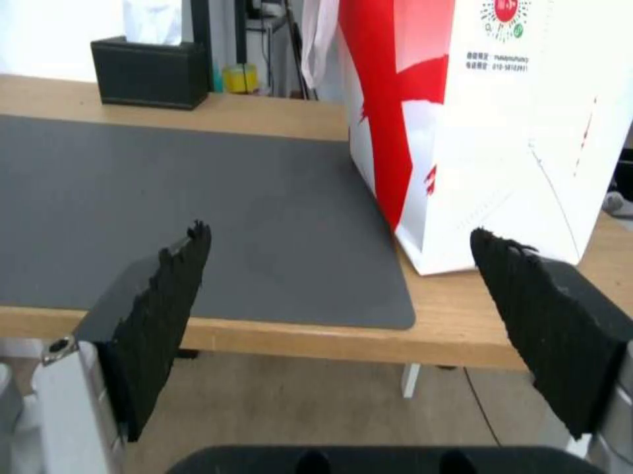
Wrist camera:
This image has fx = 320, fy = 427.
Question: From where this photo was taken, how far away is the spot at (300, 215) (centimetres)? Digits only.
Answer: 41

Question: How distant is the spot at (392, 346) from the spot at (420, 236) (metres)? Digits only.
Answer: 0.09

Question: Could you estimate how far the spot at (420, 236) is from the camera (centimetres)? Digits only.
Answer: 32

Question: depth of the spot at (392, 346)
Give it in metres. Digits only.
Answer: 0.28

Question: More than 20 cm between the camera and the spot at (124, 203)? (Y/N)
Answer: Y

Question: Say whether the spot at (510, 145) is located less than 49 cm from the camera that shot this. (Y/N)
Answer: Y

